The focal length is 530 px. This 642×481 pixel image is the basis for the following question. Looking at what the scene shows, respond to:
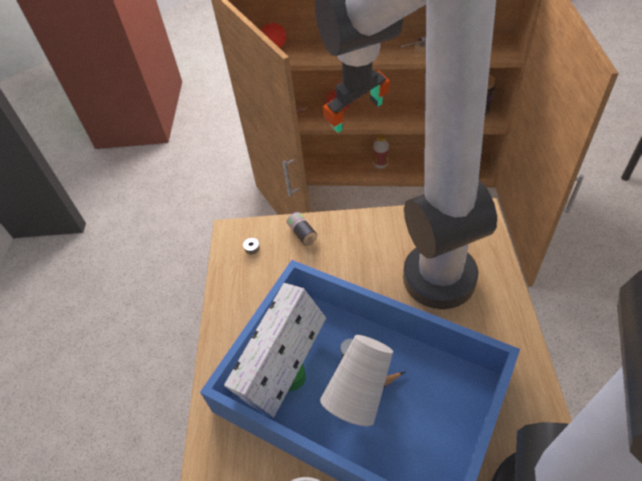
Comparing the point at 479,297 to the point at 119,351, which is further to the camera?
the point at 119,351

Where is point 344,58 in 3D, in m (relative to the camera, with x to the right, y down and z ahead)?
(0.038, -0.293, 0.855)

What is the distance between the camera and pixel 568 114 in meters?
1.302

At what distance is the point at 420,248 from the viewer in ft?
2.674

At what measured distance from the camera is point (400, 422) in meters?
0.775

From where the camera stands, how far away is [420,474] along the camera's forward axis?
72.9 centimetres

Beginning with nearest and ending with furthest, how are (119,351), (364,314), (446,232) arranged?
(446,232) → (364,314) → (119,351)

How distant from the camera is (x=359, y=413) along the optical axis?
69.1 cm

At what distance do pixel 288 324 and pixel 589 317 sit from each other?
120.7 cm

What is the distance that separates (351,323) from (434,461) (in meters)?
0.249

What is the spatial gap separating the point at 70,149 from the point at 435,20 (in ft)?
6.939

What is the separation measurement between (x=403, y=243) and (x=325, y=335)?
239mm

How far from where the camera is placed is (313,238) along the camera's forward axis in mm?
998

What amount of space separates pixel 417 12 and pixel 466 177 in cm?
112.9

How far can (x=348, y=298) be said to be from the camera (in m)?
0.868

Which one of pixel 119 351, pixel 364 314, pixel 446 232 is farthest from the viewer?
pixel 119 351

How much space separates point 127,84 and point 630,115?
2.008 meters

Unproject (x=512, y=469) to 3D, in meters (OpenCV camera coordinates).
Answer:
(0.250, 0.299, 0.694)

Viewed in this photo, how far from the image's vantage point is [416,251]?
932mm

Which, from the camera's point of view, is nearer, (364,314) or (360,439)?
(360,439)

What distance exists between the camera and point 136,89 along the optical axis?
6.774 ft

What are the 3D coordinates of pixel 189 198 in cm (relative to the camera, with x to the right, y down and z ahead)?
(-50.8, -16.3, 205.7)
